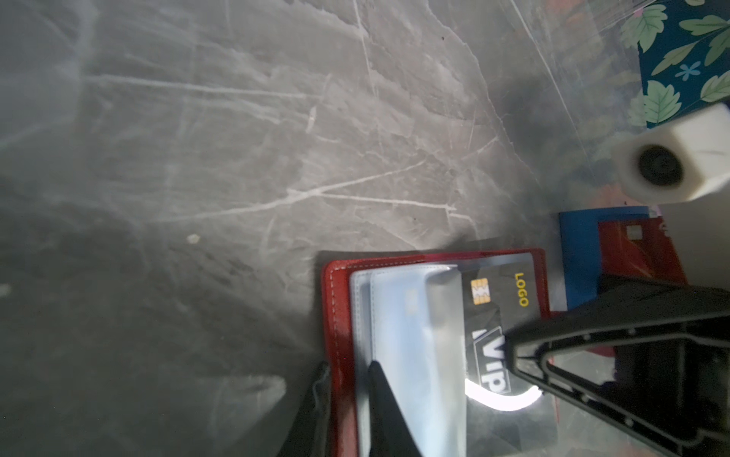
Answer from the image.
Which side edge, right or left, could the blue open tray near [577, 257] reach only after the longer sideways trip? left
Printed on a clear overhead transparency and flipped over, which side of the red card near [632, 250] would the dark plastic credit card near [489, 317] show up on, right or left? right
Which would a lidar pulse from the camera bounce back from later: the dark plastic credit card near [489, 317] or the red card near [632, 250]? the red card
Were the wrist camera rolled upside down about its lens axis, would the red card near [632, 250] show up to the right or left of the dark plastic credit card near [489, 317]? left
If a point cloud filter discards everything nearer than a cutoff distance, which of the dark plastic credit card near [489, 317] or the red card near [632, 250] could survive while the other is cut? the red card
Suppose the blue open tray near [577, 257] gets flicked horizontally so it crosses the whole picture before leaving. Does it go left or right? left
